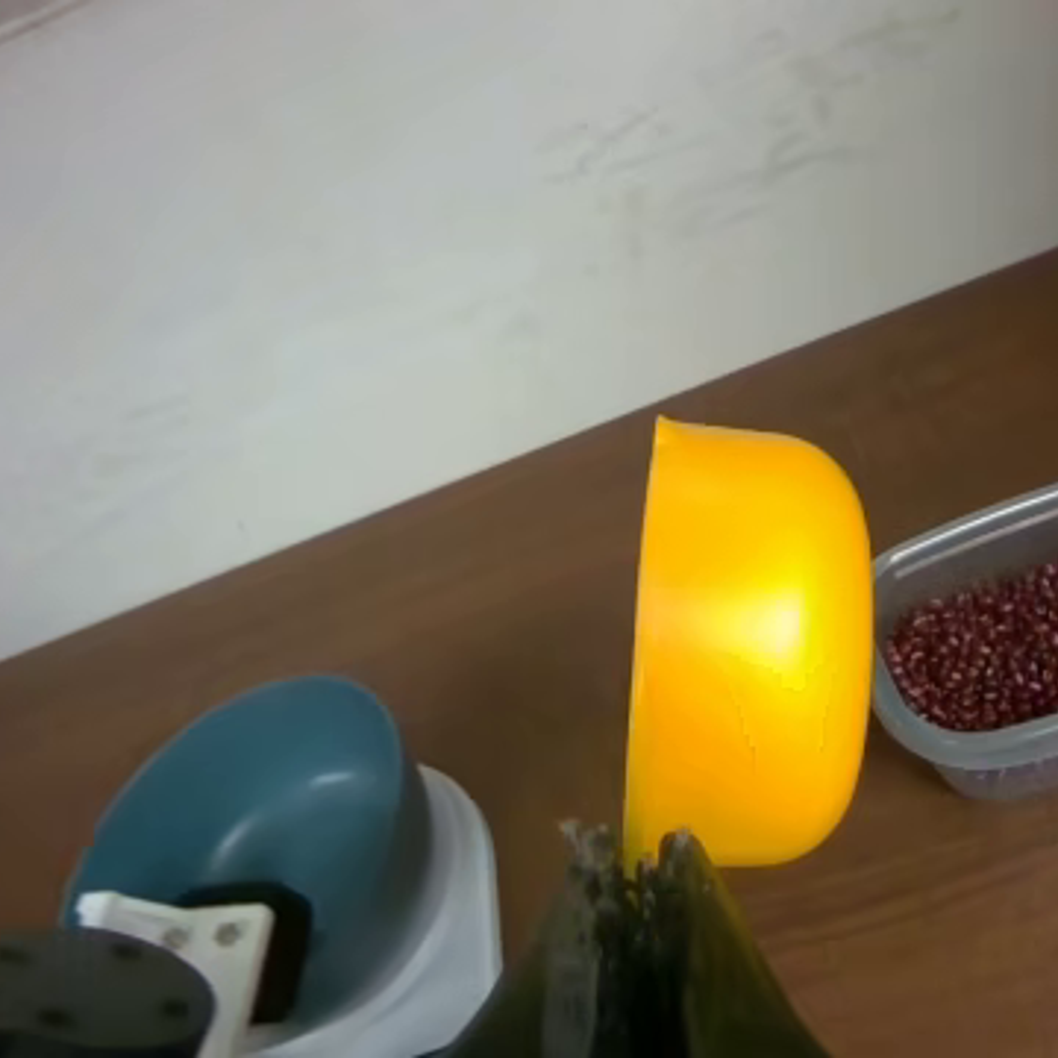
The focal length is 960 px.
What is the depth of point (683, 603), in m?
0.110
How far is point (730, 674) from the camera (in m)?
0.108
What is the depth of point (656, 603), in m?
0.110
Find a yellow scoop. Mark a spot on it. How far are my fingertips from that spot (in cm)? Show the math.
Where the fingertips would meet: pixel (647, 877), depth ≈ 9.5 cm
Yellow scoop: pixel (753, 633), depth ≈ 10.8 cm
Ahead = object depth - fingertip depth = 10.8 - 9.5 = 1.3 cm
Right of the fingertips ≈ 1.2 cm
Down from the fingertips ≈ -2.3 cm
Total distance = sqrt(ahead^2 + right^2 + down^2) = sqrt(1.3^2 + 1.2^2 + (-2.3)^2) = 2.9 cm
